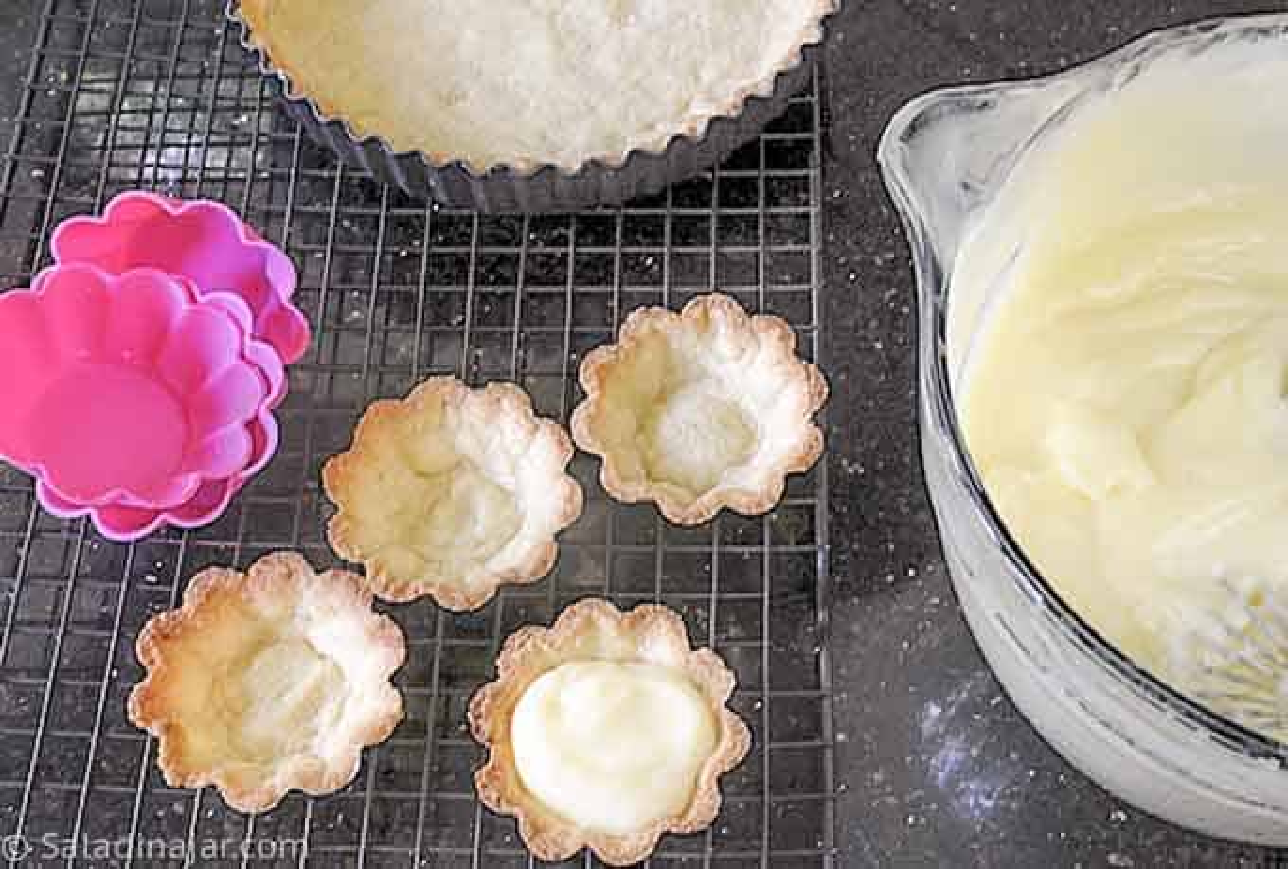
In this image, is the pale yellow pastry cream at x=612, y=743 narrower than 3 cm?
Nope.

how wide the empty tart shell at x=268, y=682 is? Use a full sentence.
The empty tart shell at x=268, y=682 is approximately 7.3 cm in width.

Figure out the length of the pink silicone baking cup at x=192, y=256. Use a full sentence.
The maximum extent of the pink silicone baking cup at x=192, y=256 is roughly 7.3 cm.

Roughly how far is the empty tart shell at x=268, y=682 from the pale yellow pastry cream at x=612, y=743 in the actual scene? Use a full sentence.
The straight-line distance between the empty tart shell at x=268, y=682 and the pale yellow pastry cream at x=612, y=743 is 9.6 cm.

